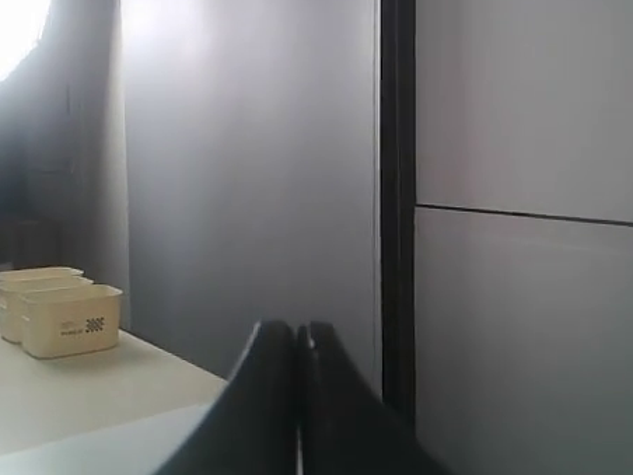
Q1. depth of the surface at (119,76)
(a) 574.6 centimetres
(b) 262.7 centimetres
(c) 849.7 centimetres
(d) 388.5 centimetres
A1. b

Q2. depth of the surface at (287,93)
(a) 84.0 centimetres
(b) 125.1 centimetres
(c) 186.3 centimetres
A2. c

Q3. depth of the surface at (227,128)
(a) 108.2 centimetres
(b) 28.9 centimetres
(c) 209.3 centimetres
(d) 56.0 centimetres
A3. c

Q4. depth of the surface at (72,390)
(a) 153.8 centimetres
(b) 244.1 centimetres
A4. a

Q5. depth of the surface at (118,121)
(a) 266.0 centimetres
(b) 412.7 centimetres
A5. a

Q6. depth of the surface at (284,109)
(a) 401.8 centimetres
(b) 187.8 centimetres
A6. b

